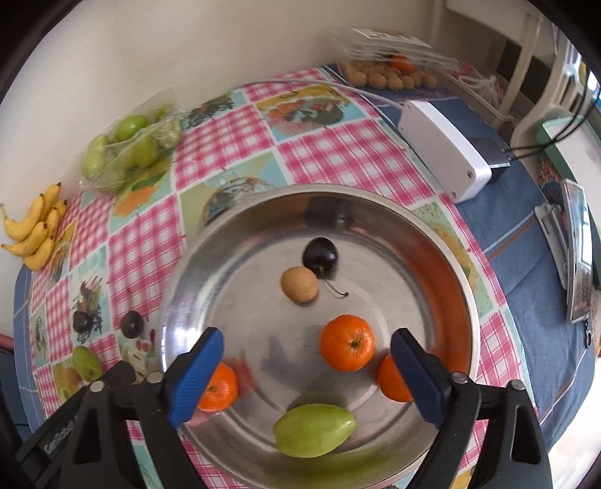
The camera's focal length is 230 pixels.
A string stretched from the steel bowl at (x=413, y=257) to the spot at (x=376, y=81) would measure 275 mm.
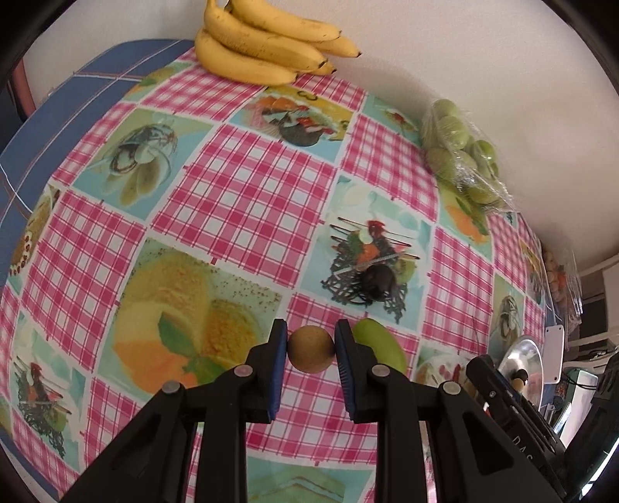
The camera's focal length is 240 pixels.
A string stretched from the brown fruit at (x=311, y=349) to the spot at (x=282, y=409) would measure 77 mm.
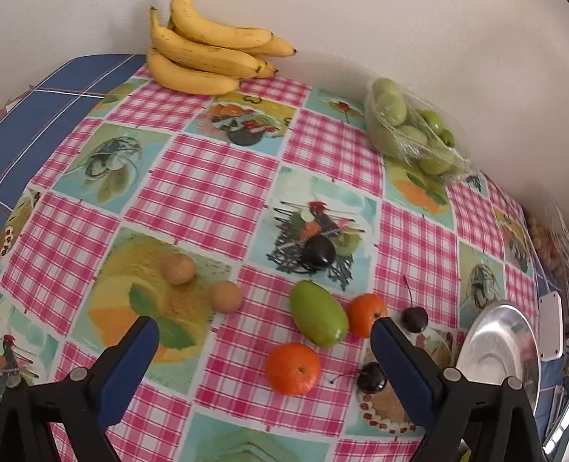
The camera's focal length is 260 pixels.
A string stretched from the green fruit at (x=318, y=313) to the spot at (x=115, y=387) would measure 145 mm.
